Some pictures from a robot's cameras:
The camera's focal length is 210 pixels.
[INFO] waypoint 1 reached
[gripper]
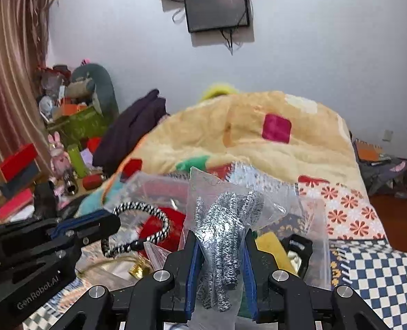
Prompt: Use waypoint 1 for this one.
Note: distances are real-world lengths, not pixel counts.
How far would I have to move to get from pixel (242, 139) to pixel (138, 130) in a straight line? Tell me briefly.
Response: My estimate is 41.2 cm.

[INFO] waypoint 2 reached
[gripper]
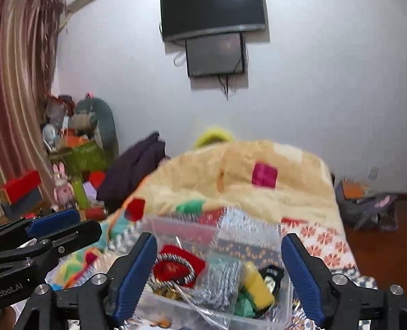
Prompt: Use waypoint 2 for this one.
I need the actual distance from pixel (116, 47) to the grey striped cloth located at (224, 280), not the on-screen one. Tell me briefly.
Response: Estimated: 188.8 cm.

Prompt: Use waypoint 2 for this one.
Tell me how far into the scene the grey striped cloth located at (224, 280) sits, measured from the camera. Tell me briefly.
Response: Maybe 21.2 cm.

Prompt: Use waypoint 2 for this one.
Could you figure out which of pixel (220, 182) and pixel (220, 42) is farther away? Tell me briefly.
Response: Pixel (220, 42), I'd say.

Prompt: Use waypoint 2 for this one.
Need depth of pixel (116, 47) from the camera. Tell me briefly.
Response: Roughly 150.7 cm from the viewpoint.

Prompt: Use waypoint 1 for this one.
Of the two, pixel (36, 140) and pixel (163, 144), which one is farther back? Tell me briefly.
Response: Pixel (36, 140), I'd say.

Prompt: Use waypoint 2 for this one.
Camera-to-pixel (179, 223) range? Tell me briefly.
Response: Maybe 35.4 cm.

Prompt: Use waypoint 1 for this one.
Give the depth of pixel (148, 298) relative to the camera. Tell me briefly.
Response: Looks like 6.1 cm.

